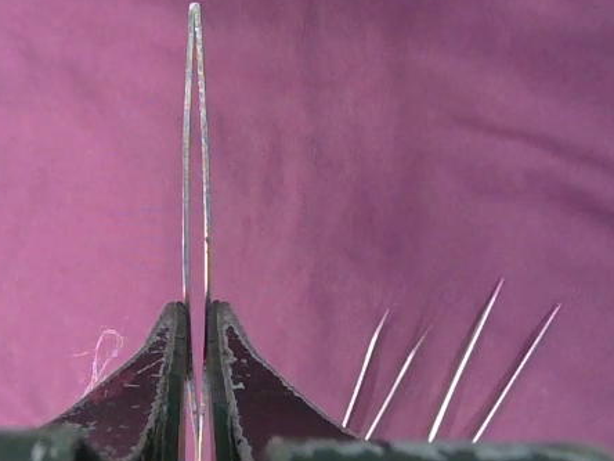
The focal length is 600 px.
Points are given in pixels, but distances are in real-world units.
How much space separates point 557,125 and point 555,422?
92 mm

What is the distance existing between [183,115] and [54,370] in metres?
0.122

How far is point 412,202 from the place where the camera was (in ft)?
0.645

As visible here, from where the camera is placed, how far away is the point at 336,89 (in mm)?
194

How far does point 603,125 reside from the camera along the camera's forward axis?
7.15 inches

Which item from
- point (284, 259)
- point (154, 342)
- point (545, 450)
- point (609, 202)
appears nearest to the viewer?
point (545, 450)

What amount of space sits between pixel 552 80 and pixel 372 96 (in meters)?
0.050

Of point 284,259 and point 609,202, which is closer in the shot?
point 609,202

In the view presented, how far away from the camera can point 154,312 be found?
8.82 inches

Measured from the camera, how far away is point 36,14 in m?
0.212

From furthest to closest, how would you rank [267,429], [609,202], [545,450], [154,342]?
[609,202] > [154,342] > [267,429] > [545,450]

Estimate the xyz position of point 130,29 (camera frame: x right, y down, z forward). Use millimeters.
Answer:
(-63, -71, 206)

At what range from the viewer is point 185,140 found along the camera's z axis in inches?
8.23

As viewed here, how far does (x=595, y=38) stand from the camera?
0.178m

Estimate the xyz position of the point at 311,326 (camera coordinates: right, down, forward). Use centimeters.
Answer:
(0.1, 3.3, 21.1)

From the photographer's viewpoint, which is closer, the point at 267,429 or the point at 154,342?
the point at 267,429

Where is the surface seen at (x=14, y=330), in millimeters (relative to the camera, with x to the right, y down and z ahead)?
(-125, 43, 241)

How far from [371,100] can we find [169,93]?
0.070 meters

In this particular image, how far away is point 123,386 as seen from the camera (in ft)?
0.285

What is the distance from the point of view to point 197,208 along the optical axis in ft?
0.697

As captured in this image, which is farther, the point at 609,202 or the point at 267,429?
the point at 609,202

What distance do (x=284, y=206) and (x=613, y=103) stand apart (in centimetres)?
10.0

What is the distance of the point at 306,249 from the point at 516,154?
71mm
